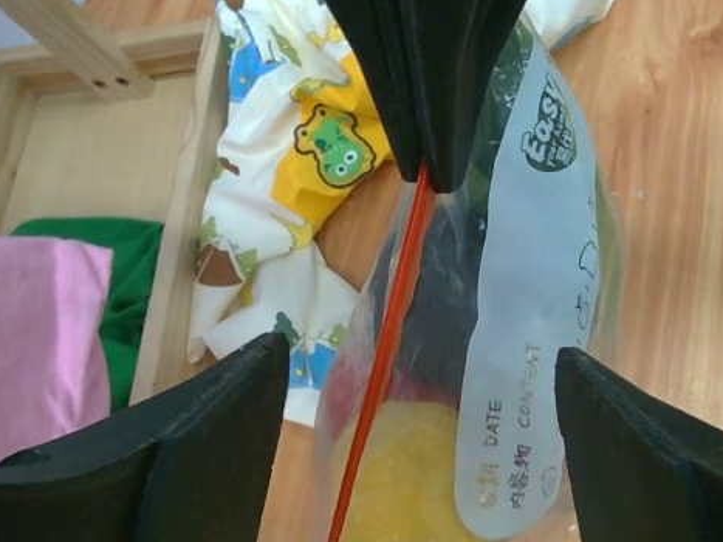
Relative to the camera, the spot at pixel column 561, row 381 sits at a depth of 13.5 centimeters.
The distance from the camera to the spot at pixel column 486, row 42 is 12.6 centimeters.
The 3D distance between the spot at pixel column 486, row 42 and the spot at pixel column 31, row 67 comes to 54.9 centimeters.
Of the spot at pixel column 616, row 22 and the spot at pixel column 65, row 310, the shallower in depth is the spot at pixel column 65, row 310.
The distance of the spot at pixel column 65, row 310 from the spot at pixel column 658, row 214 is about 33.8 centimeters.
